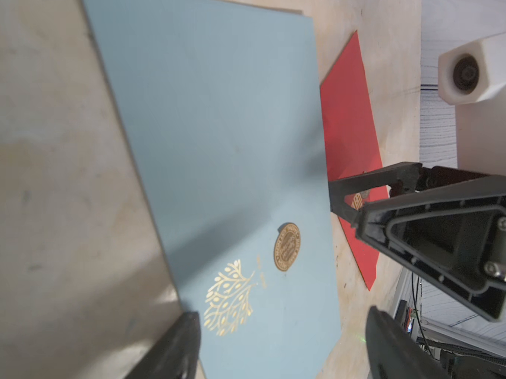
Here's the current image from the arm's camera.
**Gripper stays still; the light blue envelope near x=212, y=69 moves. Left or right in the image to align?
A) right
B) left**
A)

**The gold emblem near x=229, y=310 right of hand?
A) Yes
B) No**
B)

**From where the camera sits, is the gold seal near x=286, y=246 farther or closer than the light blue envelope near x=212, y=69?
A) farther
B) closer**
A)

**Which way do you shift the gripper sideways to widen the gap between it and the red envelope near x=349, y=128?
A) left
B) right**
A)

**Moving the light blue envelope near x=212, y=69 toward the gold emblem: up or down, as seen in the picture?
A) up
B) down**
B)

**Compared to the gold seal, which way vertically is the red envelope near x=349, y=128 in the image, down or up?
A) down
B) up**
B)

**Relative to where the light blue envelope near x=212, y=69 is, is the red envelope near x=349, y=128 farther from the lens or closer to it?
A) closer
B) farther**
B)

